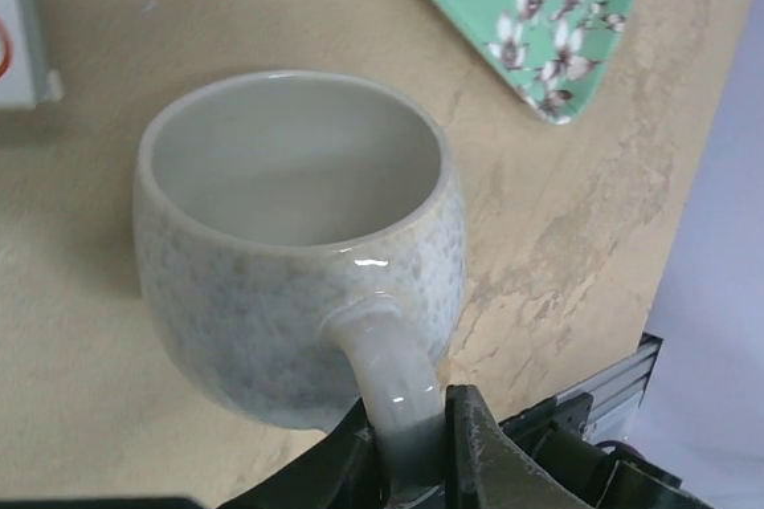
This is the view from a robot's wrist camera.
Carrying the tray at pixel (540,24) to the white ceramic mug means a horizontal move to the left in the frame.
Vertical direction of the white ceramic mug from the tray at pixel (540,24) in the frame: down
